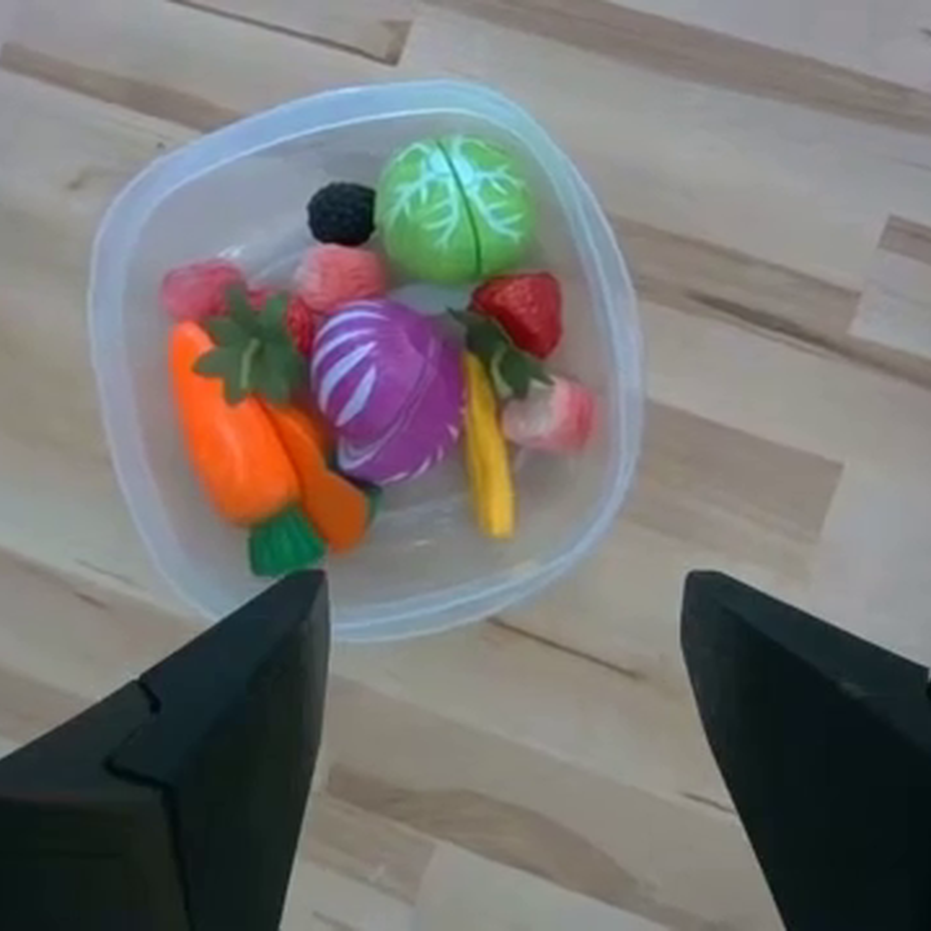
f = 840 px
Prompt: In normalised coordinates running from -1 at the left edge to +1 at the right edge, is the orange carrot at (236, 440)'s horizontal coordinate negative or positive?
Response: Negative.

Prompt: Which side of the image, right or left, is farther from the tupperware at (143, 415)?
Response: Right.

